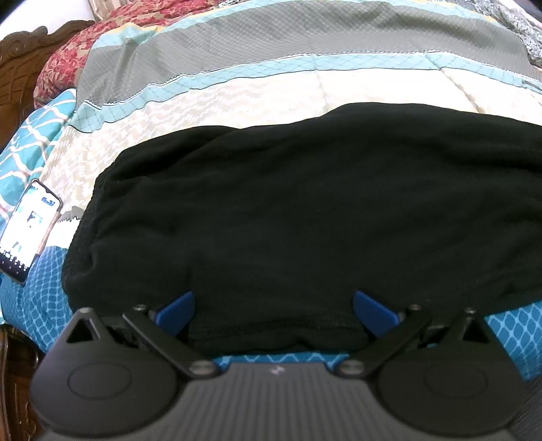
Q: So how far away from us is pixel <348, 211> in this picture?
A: Pixel <348, 211> has a depth from the camera of 16.8 cm.
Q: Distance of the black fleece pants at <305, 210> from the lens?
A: From where the picture was taken, the black fleece pants at <305, 210> is about 17.4 cm away.
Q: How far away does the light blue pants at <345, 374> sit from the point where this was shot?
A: I can't see the light blue pants here.
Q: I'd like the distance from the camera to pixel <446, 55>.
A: Pixel <446, 55> appears at a camera distance of 32.1 cm.
